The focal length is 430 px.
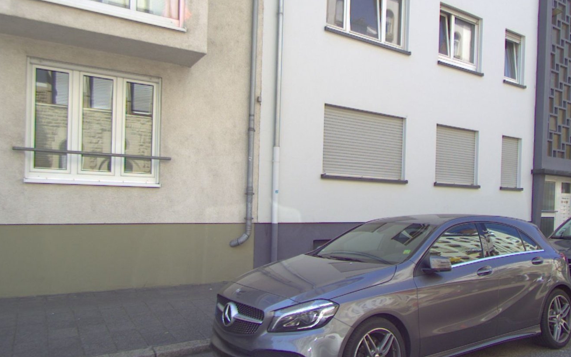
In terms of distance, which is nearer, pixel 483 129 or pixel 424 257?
pixel 424 257

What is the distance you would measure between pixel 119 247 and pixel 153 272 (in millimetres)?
652

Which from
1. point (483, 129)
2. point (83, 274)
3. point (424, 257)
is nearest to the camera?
point (424, 257)

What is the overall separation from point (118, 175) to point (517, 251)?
5598 mm

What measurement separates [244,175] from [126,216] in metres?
2.06

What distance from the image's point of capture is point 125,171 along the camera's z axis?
6782 millimetres

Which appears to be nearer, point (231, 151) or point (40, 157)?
point (40, 157)

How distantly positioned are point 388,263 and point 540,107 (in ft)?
37.3

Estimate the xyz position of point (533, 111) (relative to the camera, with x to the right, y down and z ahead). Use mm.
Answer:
(7186, -1856, 12517)

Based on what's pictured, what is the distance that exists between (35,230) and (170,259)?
6.51 ft

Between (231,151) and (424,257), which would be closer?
(424,257)

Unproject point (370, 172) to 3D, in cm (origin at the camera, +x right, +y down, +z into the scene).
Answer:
(184, -12, 933)

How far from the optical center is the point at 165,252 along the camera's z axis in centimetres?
692

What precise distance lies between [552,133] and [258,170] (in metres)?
11.7

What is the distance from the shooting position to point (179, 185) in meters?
7.07

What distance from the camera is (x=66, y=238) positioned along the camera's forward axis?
6260mm

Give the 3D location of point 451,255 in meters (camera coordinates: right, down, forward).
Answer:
(1.84, 0.82, 4.72)

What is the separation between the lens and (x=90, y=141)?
21.5ft

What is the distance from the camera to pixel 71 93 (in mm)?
6396

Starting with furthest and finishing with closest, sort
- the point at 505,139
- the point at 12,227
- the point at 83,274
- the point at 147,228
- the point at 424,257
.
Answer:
the point at 505,139 > the point at 147,228 > the point at 83,274 > the point at 12,227 > the point at 424,257

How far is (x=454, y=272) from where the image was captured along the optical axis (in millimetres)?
3836

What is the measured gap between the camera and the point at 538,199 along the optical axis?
12507mm

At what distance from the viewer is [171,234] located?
700 centimetres
